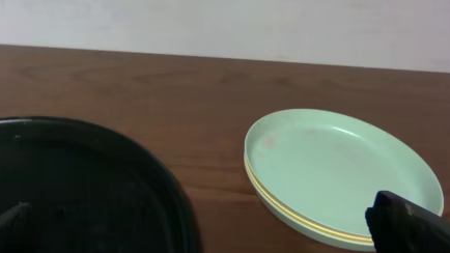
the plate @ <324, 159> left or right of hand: Right
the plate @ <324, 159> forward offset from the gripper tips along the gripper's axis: 9.3 inches
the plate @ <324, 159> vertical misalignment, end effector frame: 5.4 inches down
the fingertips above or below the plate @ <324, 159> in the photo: Below
